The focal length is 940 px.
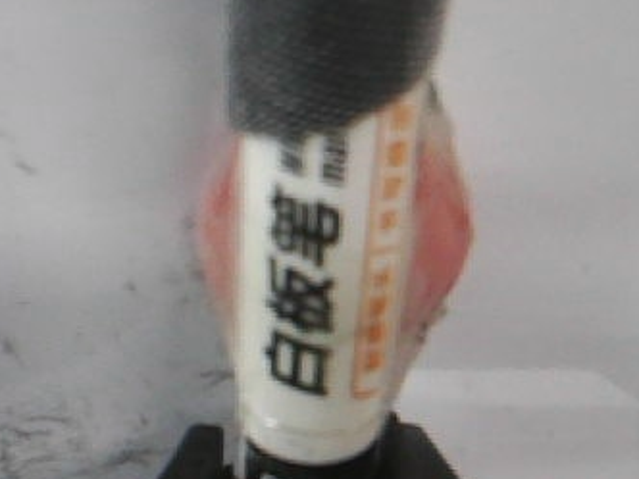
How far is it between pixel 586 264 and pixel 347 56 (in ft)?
0.17

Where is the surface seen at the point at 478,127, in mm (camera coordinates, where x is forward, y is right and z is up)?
(105, 18, 12)

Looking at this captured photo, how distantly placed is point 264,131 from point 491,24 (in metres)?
0.03

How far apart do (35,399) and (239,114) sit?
0.06 m

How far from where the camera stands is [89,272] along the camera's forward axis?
0.11 metres

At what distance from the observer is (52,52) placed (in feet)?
0.32

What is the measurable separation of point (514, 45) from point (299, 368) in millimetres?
41

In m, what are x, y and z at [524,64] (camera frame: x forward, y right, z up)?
(0.102, 0.022, 0.019)

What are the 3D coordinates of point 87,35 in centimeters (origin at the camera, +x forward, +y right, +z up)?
(9.7, -2.4, 2.1)

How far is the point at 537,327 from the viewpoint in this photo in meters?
0.12

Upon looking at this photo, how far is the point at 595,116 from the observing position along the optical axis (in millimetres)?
106

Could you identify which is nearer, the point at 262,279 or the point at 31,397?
the point at 262,279

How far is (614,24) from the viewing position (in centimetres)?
10.1

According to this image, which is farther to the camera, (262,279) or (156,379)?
(156,379)

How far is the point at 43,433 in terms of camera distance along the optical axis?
0.404 ft

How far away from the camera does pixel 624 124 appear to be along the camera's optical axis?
0.349 feet

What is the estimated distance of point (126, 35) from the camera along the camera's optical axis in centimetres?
9.8

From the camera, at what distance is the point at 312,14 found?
7.6 centimetres

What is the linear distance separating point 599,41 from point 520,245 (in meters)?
0.03
